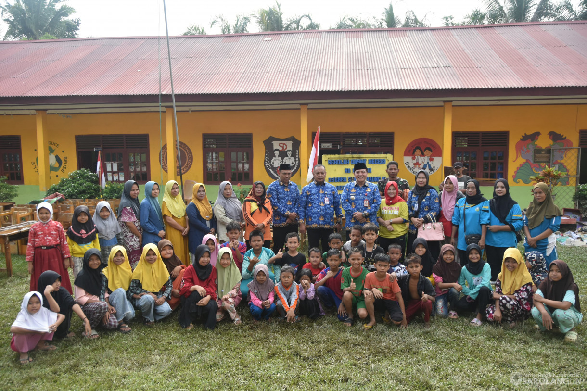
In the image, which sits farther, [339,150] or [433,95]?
[339,150]

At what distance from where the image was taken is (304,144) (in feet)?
28.5

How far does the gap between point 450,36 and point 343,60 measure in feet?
12.2

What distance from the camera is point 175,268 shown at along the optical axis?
4336 mm

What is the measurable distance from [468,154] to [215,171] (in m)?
6.74

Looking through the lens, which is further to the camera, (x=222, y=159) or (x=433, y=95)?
(x=222, y=159)

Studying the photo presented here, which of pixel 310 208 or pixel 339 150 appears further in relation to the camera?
pixel 339 150

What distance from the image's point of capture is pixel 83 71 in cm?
1025

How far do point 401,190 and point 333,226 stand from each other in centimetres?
138

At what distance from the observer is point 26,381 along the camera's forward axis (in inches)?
118

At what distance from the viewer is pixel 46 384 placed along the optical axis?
2.96 metres

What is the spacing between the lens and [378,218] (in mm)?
4887

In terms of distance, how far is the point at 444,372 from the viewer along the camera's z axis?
306 centimetres

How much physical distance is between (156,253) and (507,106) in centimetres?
926

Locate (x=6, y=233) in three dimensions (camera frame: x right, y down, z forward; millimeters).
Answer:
(-4070, 547, 5426)

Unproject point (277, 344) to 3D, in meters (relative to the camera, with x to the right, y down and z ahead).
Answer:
(-0.15, 1.38, 3.54)

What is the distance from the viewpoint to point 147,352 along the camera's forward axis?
3434 mm

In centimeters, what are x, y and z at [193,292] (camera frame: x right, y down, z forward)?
(-105, 102, 402)

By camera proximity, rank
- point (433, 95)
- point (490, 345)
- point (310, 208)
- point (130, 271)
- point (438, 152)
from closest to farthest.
point (490, 345)
point (130, 271)
point (310, 208)
point (433, 95)
point (438, 152)

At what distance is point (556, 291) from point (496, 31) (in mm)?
10406

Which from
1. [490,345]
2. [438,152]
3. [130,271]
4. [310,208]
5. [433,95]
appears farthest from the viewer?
[438,152]

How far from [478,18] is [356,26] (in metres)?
6.72

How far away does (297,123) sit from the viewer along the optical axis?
1023 centimetres
